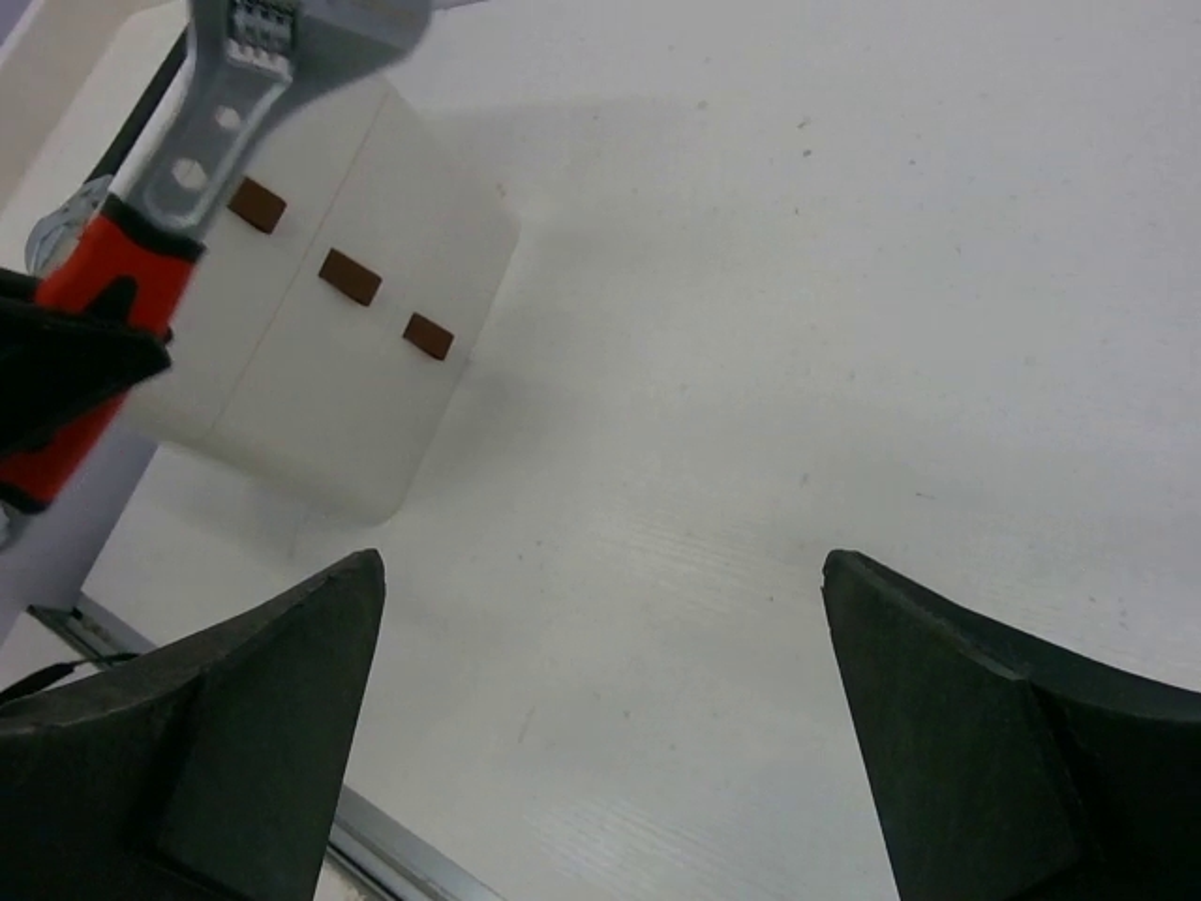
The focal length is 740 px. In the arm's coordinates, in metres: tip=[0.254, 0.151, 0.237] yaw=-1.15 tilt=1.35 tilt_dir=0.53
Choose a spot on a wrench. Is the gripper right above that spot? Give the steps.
Wrench: pixel (265, 57)
Going straight down, the gripper lands at: (849, 721)
Error right in the picture ≈ -0.088 m
Error up in the picture ≈ 0.162 m
Picture right, in the arm's axes = (cos(yaw), sin(yaw)) = (cos(-1.15), sin(-1.15)) = (0.408, -0.913)
Picture up, in the arm's axes = (-sin(yaw), cos(yaw)) = (0.913, 0.408)
Move = error right * picture right + error up * picture up = -0.088 * (0.408, -0.913) + 0.162 * (0.913, 0.408) = (0.112, 0.146) m
Target = tip + move = (0.254, 0.151) + (0.112, 0.146) = (0.366, 0.297) m
Length of the move = sqrt(0.112^2 + 0.146^2) = 0.184 m
Lined up (within 0.02 m)? 0.184 >= 0.02, so no
